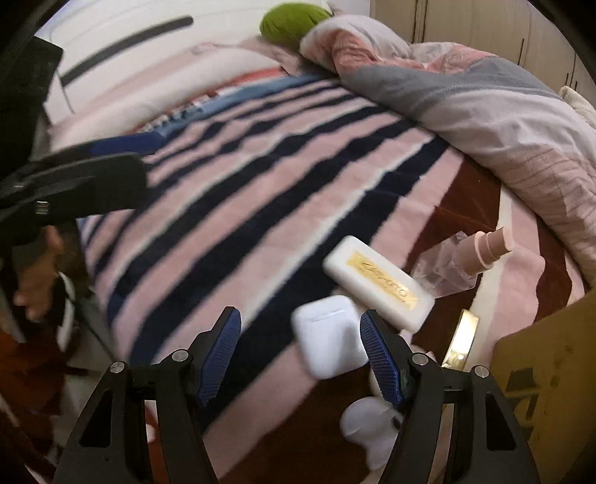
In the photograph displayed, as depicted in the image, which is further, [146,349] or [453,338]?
[146,349]

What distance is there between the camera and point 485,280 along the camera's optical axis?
153 millimetres

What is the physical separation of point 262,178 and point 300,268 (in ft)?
0.38

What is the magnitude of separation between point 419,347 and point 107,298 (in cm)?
28.7

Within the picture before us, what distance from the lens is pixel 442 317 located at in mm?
145

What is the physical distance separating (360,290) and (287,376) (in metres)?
0.08

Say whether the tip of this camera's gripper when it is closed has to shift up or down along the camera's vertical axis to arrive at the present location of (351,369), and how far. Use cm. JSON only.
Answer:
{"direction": "down", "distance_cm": 3.8}

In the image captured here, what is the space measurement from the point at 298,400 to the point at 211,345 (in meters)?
0.08

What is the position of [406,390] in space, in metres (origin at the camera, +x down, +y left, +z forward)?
(0.046, -0.037, 0.061)

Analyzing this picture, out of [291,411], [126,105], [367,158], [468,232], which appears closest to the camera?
[291,411]

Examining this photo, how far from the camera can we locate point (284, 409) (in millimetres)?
122

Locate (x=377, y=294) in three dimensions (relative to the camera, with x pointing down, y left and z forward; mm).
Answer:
(27, -54, 145)

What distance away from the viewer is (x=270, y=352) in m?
0.14

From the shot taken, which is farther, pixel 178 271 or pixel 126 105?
pixel 126 105

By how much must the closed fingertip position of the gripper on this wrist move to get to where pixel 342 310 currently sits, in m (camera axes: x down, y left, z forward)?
(0.000, -0.028, 0.014)

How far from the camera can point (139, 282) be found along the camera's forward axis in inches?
6.91

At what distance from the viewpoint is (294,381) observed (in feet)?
0.43

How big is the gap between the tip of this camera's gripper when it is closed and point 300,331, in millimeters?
18

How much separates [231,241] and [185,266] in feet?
0.15

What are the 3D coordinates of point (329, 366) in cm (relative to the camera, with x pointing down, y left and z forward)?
(7.1, -2.0, 13.0)

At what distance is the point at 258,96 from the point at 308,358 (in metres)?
0.47

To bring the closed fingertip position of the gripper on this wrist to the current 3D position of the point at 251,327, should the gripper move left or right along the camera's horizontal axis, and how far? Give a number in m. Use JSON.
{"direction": "left", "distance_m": 0.033}

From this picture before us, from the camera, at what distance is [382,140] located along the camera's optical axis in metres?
0.28

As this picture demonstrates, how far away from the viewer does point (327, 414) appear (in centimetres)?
11.9

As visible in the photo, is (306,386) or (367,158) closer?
(306,386)

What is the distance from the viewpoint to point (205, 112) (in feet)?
1.14

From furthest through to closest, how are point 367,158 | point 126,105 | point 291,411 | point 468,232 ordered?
point 126,105, point 367,158, point 468,232, point 291,411
